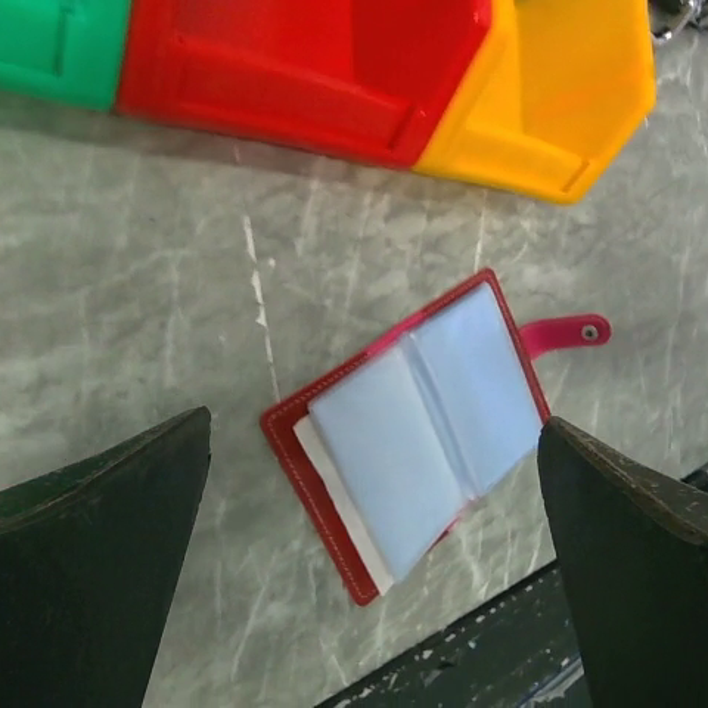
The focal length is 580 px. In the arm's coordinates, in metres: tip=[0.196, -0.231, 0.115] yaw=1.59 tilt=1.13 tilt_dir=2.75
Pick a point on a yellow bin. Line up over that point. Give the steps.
Yellow bin: at (555, 89)
Going straight down, the gripper lands at: (215, 419)
Offset right in the picture ≈ 0.173 m
Offset up in the picture ≈ 0.187 m
Picture right, in the arm's axes = (cos(yaw), sin(yaw)) = (cos(1.59), sin(1.59)) = (-0.019, 1.000)
Picture up, in the arm's axes = (-sin(yaw), cos(yaw)) = (-1.000, -0.019)
Move = offset right × picture right + offset up × picture up = 0.173 × (-0.019, 1.000) + 0.187 × (-1.000, -0.019) = (-0.190, 0.169) m
Goal = tip + move = (0.196, -0.231) + (-0.190, 0.169) = (0.006, -0.062) m
Distance to move = √((-0.190)² + 0.169²) = 0.254 m
Lined up before the move (within 0.02 m)? 0.254 ≥ 0.02, so no
